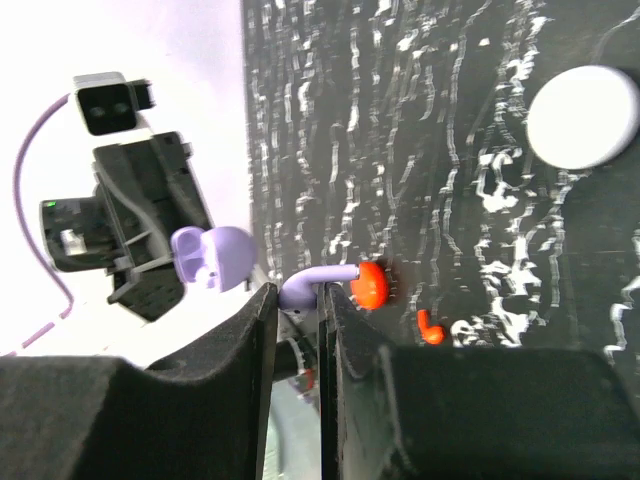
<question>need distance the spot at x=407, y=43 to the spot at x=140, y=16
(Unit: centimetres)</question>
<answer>51.7 centimetres</answer>
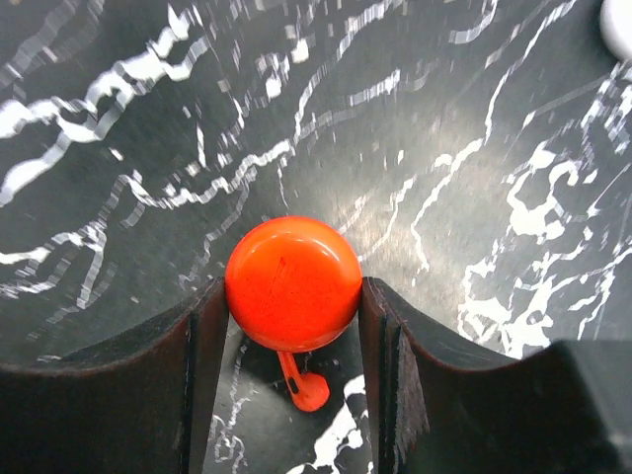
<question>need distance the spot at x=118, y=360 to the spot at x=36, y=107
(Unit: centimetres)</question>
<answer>18.0 centimetres</answer>
